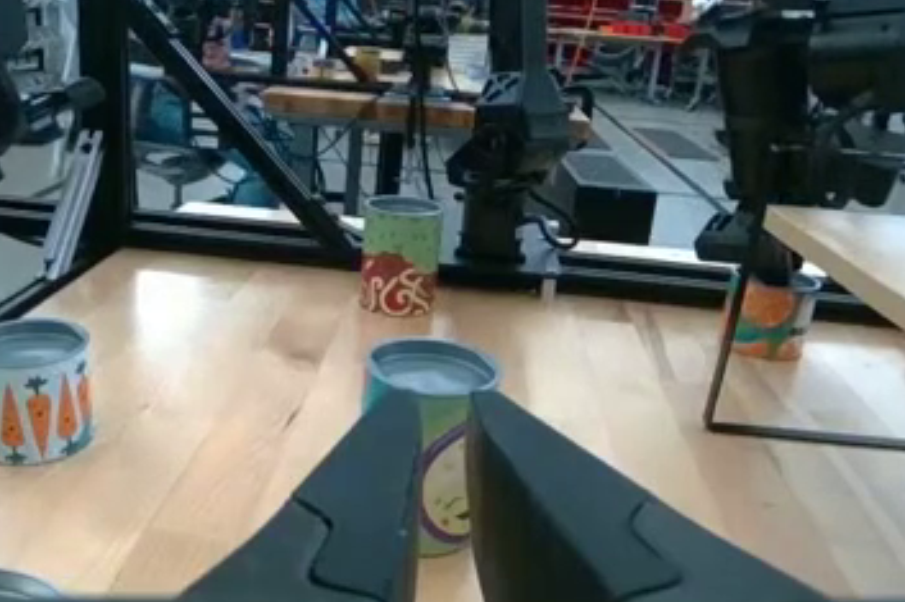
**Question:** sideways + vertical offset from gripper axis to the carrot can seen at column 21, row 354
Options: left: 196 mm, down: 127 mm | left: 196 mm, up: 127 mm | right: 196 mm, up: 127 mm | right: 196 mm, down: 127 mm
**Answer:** left: 196 mm, down: 127 mm

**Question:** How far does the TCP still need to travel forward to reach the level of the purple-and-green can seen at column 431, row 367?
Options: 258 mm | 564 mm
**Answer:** 258 mm

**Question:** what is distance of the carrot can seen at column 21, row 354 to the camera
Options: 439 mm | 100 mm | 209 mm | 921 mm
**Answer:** 439 mm

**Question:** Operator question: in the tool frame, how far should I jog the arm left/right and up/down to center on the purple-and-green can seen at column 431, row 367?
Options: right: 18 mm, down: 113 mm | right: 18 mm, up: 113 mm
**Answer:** right: 18 mm, down: 113 mm

